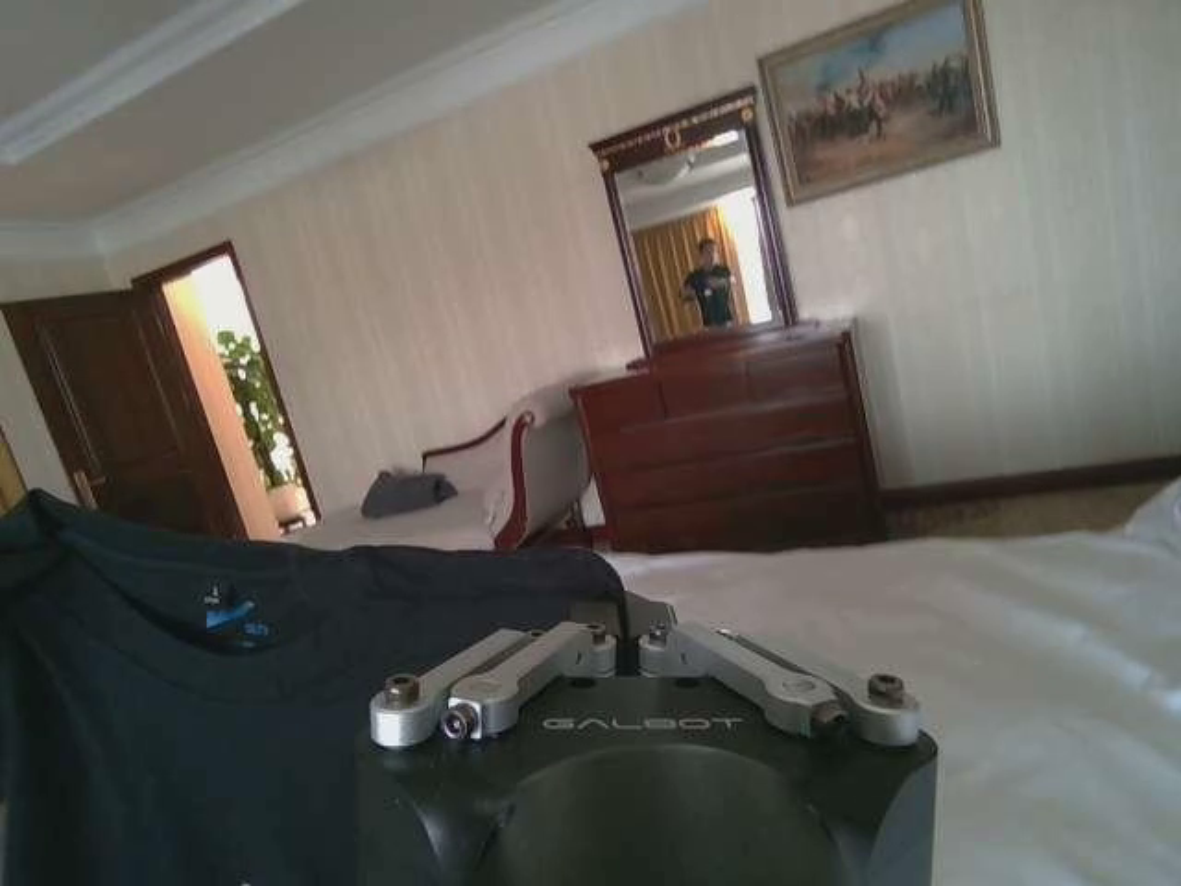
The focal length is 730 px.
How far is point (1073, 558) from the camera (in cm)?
116.8
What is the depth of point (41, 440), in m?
4.14
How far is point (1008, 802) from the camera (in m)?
0.70
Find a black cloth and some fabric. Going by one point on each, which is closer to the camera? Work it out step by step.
Black cloth: at (711, 287), depth ≈ 321.4 cm
Fabric: at (395, 493), depth ≈ 381.1 cm
Depths: 321.4 < 381.1
Answer: black cloth
